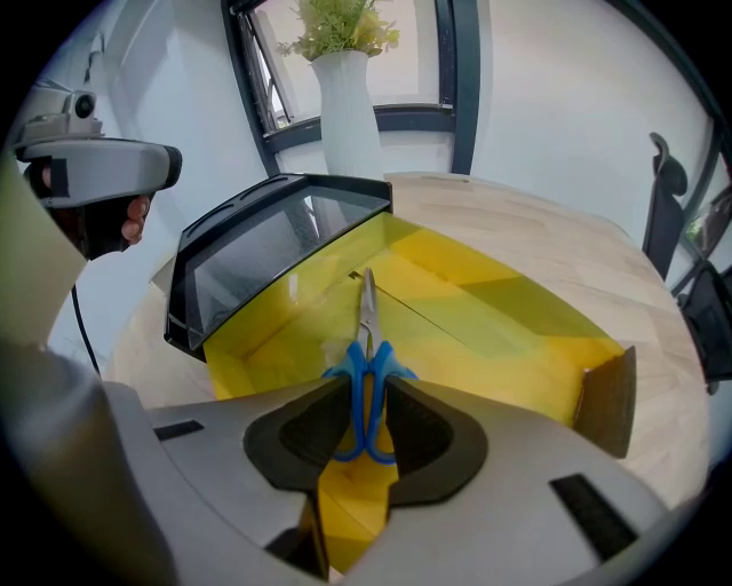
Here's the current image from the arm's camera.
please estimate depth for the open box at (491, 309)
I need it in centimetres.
13.5 centimetres.
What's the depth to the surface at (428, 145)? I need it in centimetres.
57.6 centimetres.
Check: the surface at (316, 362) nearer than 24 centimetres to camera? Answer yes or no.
Yes.
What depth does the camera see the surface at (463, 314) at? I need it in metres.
0.137 metres.
